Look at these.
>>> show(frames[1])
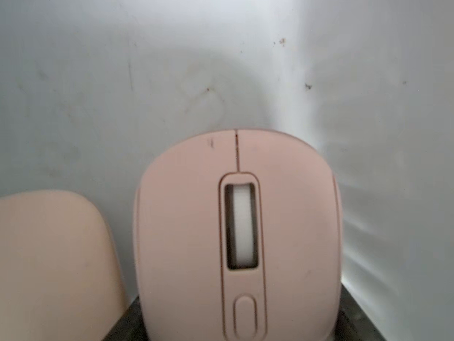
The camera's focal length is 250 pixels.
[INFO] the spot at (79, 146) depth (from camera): 91 millimetres
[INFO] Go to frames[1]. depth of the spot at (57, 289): 79 millimetres
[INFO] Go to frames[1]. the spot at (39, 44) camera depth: 83 millimetres
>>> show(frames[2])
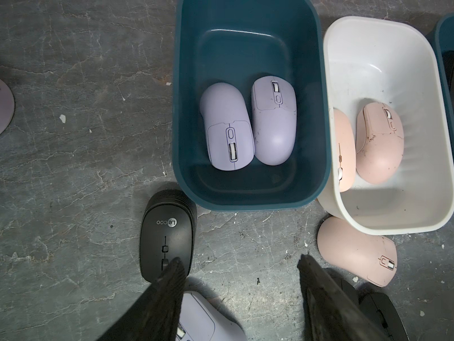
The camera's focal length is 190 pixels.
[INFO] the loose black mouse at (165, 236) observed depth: 215 millimetres
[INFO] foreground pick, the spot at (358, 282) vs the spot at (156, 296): the spot at (156, 296)
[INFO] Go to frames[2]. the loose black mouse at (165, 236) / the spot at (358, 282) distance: 263 millimetres
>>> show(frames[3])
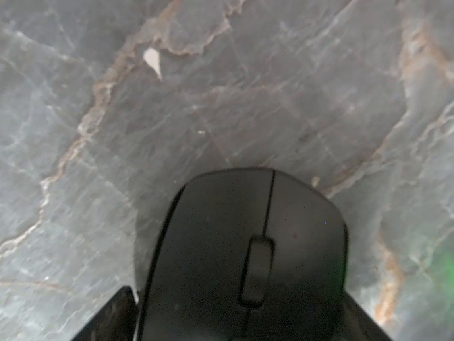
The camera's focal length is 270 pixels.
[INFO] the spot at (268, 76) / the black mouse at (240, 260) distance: 49 millimetres
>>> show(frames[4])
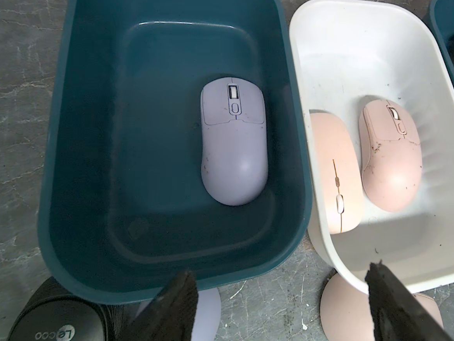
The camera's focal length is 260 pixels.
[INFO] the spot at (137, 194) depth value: 241 millimetres
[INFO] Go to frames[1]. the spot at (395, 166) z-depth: 68 millimetres
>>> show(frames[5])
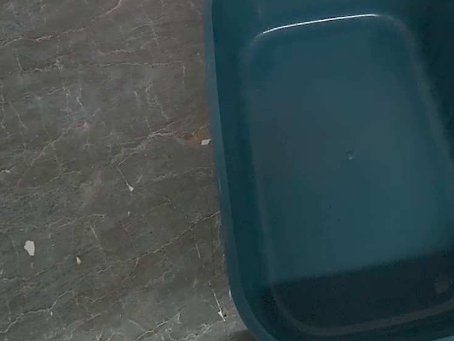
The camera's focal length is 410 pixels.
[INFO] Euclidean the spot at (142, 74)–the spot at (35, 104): 80 millimetres
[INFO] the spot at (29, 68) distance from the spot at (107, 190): 119 millimetres
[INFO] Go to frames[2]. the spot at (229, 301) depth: 241 millimetres
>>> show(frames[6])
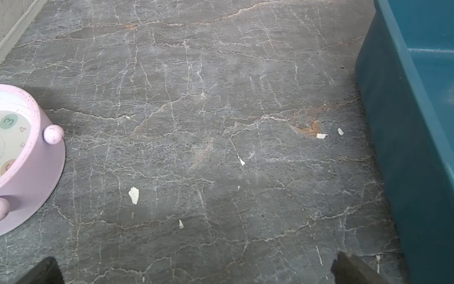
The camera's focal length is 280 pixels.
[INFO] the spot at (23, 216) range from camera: 153 millimetres
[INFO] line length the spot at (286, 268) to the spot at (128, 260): 85 millimetres
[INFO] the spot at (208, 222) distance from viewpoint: 166 millimetres
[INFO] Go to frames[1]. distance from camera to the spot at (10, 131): 87 millimetres
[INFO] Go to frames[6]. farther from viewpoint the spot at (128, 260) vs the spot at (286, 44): the spot at (286, 44)
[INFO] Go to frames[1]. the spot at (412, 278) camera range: 72 millimetres
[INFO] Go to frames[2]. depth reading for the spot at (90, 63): 256 millimetres
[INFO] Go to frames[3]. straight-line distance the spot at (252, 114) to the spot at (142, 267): 67 millimetres
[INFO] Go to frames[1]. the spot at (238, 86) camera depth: 94 millimetres
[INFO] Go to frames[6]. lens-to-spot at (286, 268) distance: 157 millimetres
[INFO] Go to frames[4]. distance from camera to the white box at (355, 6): 227 millimetres
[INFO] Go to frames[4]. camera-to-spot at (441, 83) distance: 213 millimetres
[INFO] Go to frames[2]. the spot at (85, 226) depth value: 238 millimetres
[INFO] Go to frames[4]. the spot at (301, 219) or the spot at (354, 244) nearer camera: the spot at (301, 219)
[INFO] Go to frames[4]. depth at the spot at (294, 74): 201 millimetres
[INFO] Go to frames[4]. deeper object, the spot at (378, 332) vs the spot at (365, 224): the spot at (365, 224)
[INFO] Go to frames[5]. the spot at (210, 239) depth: 281 millimetres
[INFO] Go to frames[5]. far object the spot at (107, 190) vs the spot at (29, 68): the spot at (29, 68)
